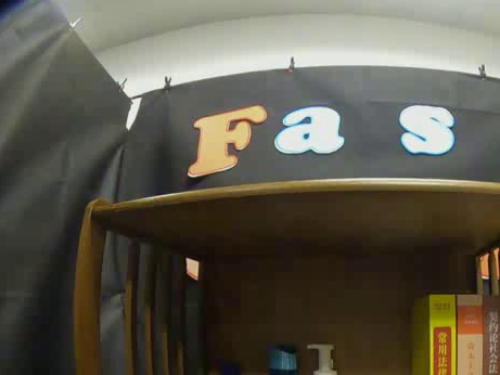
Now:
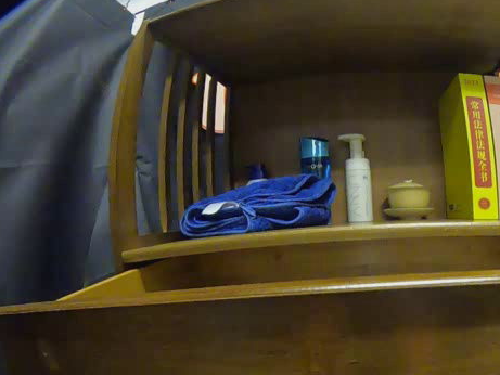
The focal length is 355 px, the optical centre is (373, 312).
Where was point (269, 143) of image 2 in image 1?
[240, 339]
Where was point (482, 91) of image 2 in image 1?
[452, 318]
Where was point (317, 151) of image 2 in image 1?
[285, 363]
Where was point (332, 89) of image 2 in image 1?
[306, 278]
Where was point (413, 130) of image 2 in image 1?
[386, 329]
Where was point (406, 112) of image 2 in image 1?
[381, 307]
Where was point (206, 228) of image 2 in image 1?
out of view
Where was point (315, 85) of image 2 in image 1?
[289, 271]
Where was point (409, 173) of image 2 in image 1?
out of view
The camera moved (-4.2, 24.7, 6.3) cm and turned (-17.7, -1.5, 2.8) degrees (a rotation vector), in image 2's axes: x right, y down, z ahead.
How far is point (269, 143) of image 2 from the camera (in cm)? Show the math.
In image 1: (240, 339)
Lens distortion: too large to triangulate
Estimated depth ~ 63.1 cm
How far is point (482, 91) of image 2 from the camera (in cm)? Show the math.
In image 1: (452, 318)
Lens distortion: too large to triangulate
Estimated depth ~ 44.4 cm
